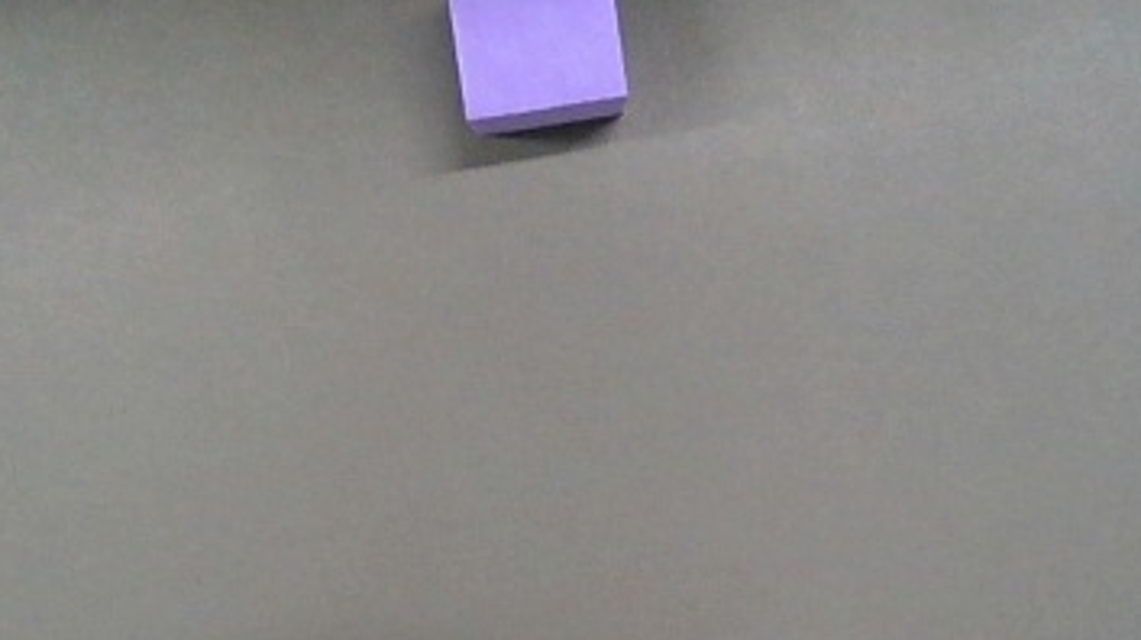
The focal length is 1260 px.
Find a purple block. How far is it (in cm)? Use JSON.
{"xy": [534, 11], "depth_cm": 46.0}
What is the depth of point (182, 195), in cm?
53.3
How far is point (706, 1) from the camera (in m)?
0.515
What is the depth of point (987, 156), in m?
0.519
